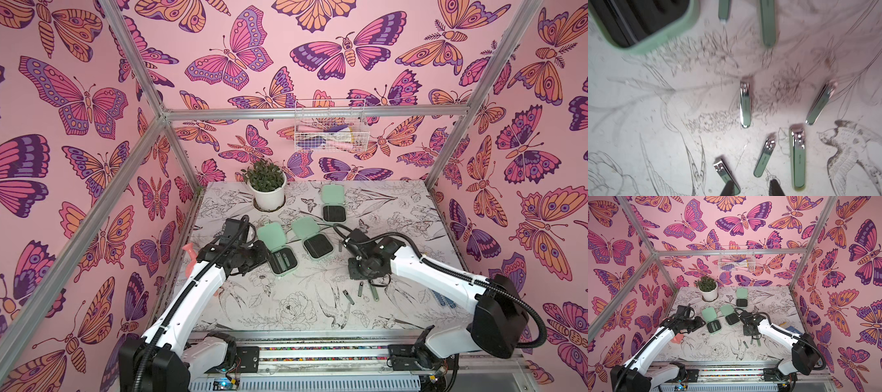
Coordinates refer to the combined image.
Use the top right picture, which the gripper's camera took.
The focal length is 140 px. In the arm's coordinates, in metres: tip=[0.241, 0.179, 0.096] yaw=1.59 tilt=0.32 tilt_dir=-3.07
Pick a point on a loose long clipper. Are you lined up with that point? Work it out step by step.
Loose long clipper: at (799, 160)
Where the gripper would land: (754, 140)
Gap right in the image ≈ 0.059 m
Gap up in the image ≈ -0.020 m
Image right, in the arm's axes = (cos(yaw), sin(yaw)) = (cos(1.59), sin(1.59)) = (-0.019, 1.000)
Image up, in the arm's axes = (-sin(yaw), cos(yaw)) = (-1.000, -0.019)
Move = gap right × image right + gap up × image up = 0.059 × (-0.019, 1.000) + (-0.020) × (-1.000, -0.019) = (0.019, 0.059) m
New position = tip + move = (0.241, 0.179) + (0.019, 0.059) = (0.260, 0.238) m
Length of the move = √(0.019² + 0.059²) = 0.062 m
Lined up (within 0.02 m)? 0.062 ≥ 0.02, so no
